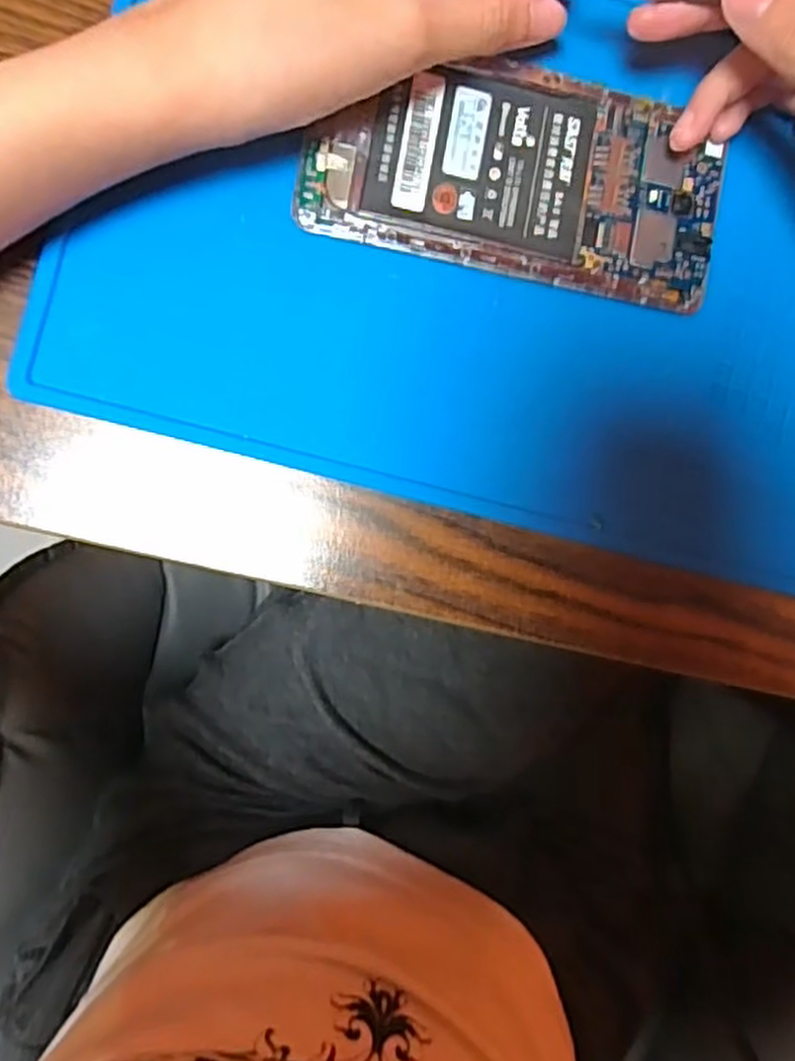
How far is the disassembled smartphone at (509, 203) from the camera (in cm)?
25.4
